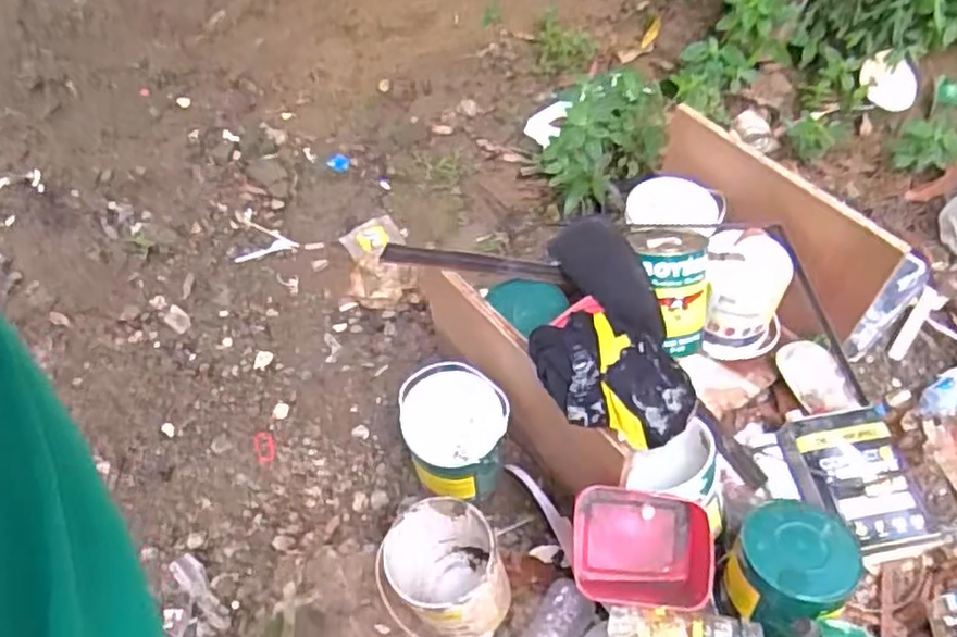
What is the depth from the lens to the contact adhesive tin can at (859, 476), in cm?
127.8
